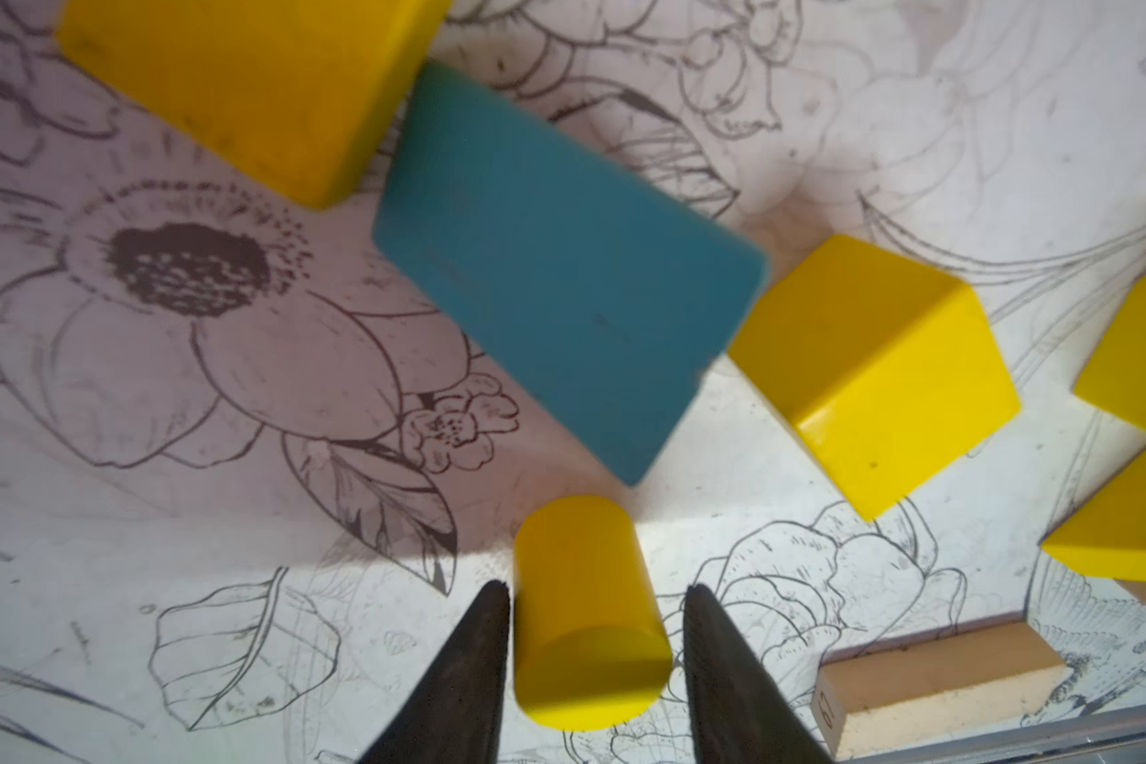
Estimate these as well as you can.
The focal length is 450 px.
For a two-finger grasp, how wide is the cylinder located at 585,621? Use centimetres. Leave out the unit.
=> 2.7
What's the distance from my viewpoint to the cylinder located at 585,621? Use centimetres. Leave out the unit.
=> 7.8
